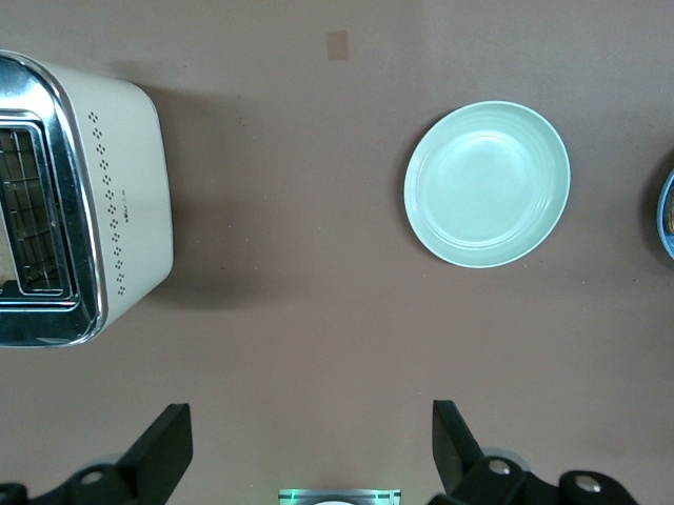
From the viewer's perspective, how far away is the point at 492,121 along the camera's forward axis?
47.4 cm

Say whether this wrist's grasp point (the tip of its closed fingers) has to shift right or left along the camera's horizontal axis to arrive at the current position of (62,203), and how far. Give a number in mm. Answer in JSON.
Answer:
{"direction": "left", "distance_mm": 216}

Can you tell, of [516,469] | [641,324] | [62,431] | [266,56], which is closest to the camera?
[516,469]

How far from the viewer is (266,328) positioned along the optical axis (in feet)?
1.843

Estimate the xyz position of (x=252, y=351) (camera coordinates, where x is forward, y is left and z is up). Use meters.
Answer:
(0.572, 0.124, -0.134)

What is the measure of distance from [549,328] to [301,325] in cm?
34.3

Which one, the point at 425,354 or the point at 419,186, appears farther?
the point at 425,354

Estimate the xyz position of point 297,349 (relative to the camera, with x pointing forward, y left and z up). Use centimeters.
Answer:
(57.2, 6.0, -13.0)

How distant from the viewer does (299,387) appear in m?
0.589

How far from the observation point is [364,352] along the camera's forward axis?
0.573 metres

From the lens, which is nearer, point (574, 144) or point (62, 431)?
point (574, 144)

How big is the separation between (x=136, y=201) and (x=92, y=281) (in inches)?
3.78

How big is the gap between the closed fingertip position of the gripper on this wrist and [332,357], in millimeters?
419

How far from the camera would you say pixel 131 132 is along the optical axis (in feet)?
1.313

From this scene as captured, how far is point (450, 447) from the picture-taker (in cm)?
12.3

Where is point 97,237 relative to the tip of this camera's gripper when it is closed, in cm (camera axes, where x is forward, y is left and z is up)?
(18.4, 19.8, 7.9)

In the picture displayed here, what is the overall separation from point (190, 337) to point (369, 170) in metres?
0.333

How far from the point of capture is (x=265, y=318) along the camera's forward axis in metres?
0.558

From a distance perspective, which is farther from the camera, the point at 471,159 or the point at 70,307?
the point at 471,159

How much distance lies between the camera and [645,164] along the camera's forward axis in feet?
1.638

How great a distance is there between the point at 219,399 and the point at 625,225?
0.602m

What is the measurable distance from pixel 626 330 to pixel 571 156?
263mm

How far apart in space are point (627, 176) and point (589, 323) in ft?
0.662

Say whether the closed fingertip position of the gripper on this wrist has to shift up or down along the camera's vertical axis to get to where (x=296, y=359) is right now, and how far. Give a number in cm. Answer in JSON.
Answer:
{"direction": "down", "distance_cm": 8.2}

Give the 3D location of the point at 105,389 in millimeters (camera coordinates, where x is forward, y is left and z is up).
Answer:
(589, 341, -194)

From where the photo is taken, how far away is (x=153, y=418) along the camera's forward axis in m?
0.604

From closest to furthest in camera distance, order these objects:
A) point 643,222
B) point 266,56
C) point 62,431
point 266,56
point 643,222
point 62,431
